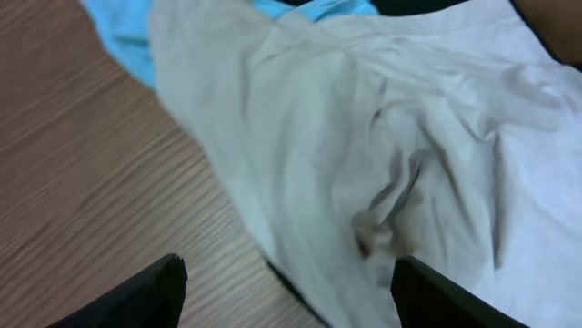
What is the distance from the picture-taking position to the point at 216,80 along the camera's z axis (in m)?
0.229

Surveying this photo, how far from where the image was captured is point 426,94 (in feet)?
0.824

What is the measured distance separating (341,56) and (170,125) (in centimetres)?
18.2

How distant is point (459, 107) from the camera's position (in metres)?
0.244

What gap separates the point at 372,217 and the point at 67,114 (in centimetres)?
31.6

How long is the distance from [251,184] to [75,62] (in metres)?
0.251

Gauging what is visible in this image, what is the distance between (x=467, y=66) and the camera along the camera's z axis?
0.274 meters

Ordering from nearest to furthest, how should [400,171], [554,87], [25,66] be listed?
[400,171], [554,87], [25,66]

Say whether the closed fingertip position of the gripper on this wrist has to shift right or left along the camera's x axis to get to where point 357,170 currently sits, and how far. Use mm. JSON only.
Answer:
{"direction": "right", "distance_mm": 48}

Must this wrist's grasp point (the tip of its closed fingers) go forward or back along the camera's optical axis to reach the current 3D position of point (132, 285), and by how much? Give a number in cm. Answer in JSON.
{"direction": "back", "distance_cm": 2.5}

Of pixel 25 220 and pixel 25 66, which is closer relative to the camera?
pixel 25 220

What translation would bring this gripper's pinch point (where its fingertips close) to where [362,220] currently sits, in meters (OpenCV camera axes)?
(0.051, 0.005, 0.109)

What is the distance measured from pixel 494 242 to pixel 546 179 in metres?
0.061

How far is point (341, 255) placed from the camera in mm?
215

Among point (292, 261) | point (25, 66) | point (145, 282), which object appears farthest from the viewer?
point (25, 66)

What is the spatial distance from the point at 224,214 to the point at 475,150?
222 mm

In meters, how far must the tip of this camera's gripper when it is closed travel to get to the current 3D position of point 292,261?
0.135

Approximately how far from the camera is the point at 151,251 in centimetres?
27.8

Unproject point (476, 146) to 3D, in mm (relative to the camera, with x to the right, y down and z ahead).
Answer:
(147, -13, 229)

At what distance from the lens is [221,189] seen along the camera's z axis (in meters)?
0.286

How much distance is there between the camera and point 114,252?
278 mm

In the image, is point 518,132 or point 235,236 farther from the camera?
point 235,236

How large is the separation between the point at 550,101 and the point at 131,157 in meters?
0.372

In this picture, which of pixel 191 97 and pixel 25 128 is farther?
pixel 25 128

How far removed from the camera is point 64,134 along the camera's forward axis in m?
0.299

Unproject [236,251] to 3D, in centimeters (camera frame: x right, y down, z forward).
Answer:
(-4.8, 8.3, 27.6)

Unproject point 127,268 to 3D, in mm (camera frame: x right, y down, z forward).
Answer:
(-151, 99, 275)
